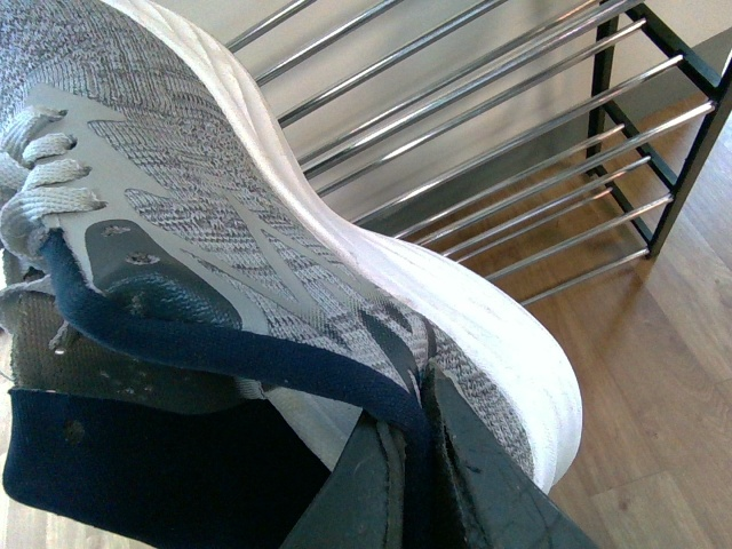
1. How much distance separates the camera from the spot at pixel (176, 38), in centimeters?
It's about 17.6 centimeters away.
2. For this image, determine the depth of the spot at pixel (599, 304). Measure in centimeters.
66.3 centimeters or so.
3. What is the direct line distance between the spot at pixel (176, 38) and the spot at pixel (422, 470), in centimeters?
Roughly 18.1 centimeters in a straight line.
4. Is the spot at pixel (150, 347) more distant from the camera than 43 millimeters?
Yes.
